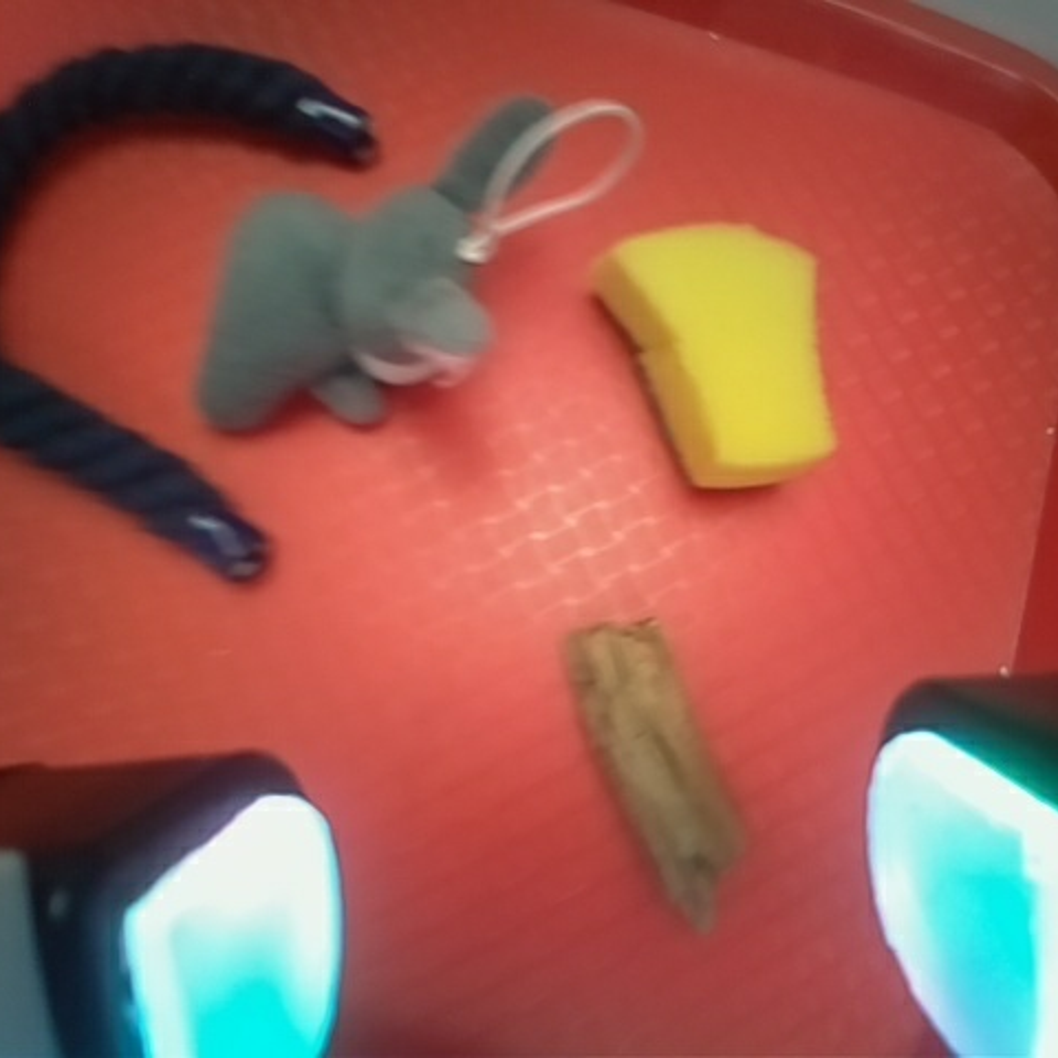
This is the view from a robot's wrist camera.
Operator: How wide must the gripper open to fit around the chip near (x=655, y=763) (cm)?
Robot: 2.1 cm
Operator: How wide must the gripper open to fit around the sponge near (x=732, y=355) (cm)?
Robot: 3.8 cm
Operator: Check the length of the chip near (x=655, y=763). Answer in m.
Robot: 0.060 m
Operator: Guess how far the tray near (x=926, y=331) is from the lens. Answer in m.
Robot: 0.183 m
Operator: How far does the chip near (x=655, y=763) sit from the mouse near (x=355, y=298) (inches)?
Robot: 4.1 in
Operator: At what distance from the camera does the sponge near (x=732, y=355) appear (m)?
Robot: 0.146 m
